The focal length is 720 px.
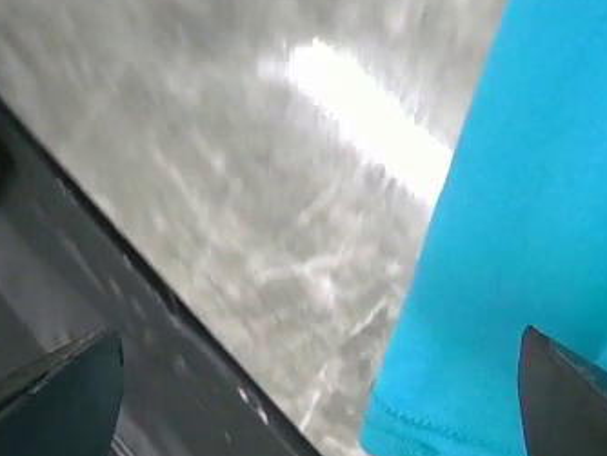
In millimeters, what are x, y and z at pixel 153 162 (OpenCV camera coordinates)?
(-59, -26, 290)

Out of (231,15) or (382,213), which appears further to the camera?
(231,15)

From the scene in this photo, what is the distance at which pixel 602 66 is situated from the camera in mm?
200

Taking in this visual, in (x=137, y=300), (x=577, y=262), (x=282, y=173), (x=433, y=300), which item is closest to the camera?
(x=577, y=262)

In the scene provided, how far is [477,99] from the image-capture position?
217mm

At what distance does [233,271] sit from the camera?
0.27 m

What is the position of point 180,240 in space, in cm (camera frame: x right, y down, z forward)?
(-4.8, 0.5, 28.6)

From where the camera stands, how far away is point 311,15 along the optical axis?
249mm

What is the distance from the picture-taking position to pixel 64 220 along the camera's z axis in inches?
12.41

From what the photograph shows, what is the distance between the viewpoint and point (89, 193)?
30.9 cm

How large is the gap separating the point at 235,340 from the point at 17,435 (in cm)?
17.4

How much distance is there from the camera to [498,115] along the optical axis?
214mm

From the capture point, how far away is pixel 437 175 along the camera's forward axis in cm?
23.0

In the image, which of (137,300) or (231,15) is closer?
(231,15)

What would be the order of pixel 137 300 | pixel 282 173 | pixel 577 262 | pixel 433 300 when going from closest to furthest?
pixel 577 262, pixel 433 300, pixel 282 173, pixel 137 300

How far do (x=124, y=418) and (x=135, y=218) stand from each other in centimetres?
8.5

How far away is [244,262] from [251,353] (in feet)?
0.11

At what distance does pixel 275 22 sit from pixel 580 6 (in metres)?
0.10

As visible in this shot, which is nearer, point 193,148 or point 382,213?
point 382,213

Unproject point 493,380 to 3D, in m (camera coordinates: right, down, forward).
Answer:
(0.059, 0.047, 0.216)

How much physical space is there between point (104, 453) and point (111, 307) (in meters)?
0.17

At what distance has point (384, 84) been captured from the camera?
9.35 inches

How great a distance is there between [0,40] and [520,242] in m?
0.25
